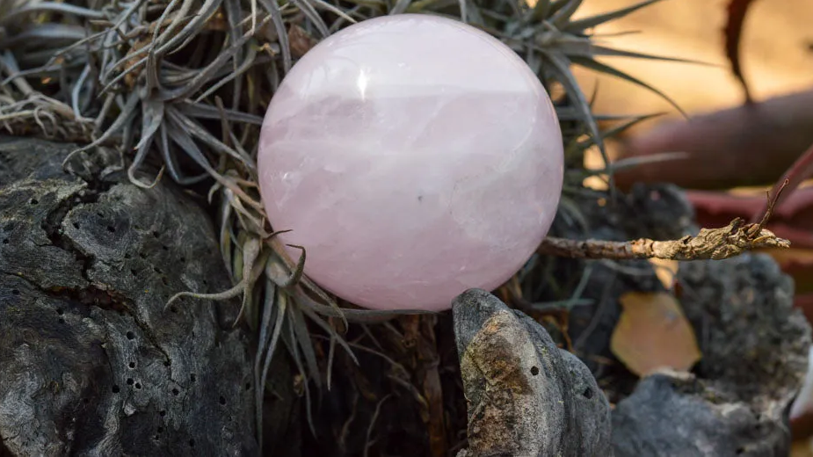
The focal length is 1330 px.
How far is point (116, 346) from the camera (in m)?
0.28
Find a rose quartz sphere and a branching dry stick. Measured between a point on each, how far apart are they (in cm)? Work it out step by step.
Rose quartz sphere: pixel (410, 161), depth ≈ 27.0 cm
Branching dry stick: pixel (680, 247), depth ≈ 26.1 cm
Offset across the image ≈ 5.6 cm
Depth offset = 27.0 - 26.1 = 0.9 cm
Straight-line distance = √(offset across the image² + depth offset²) = √(5.6² + 0.9²) = 5.7 cm
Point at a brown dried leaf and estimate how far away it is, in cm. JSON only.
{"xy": [654, 334], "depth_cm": 35.6}
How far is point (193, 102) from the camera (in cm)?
30.2
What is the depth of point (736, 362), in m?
0.36
